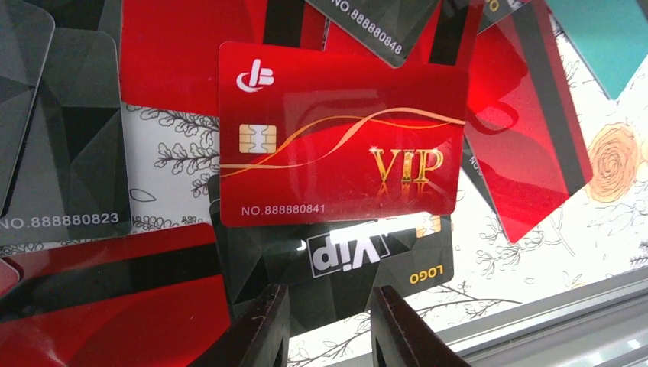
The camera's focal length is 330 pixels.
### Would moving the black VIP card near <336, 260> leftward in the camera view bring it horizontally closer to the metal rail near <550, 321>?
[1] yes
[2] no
2

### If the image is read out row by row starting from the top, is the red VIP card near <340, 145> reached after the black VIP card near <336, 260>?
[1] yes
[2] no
2

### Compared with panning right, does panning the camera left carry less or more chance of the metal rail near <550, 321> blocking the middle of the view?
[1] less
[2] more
1

